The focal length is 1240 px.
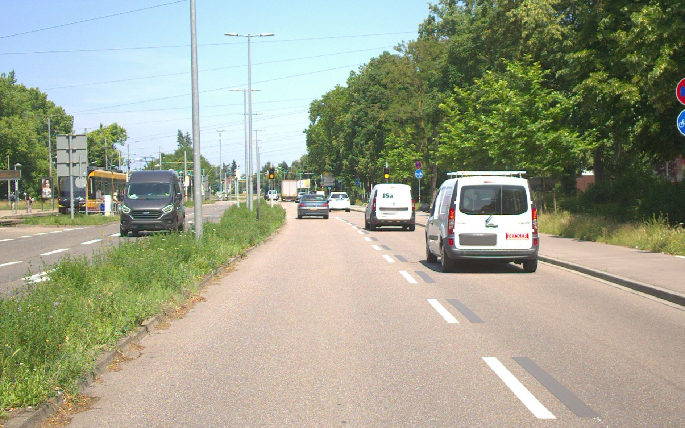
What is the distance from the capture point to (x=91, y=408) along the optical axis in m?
8.48

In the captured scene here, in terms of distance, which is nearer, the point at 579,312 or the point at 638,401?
the point at 638,401

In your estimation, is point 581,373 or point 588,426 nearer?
point 588,426

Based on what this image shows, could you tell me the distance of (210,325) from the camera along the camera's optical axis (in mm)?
13847

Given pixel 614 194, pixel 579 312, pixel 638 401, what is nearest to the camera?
pixel 638 401

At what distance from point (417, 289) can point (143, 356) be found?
8.19m

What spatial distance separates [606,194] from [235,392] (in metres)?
44.2

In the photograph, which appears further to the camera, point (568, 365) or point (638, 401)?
point (568, 365)

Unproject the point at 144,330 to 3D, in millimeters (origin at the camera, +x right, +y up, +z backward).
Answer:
(-1969, -1147, -12335)

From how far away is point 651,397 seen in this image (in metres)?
9.28

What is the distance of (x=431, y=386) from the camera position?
971 cm

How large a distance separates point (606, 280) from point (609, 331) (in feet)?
24.3

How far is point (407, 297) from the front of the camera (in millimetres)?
17487

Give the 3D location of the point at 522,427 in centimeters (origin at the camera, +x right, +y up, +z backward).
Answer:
(115, -136, -796)

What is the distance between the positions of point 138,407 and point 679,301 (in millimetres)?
10473

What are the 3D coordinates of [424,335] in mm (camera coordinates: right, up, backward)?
(848, -1257, -12899)

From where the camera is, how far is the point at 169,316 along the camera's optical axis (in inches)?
545

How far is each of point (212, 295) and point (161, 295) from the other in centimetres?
280

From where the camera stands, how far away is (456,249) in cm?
2227

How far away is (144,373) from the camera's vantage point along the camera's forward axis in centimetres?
1018

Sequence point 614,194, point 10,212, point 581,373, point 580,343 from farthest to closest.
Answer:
point 614,194 → point 10,212 → point 580,343 → point 581,373

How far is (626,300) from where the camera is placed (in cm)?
1718

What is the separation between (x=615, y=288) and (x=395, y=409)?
1114 cm
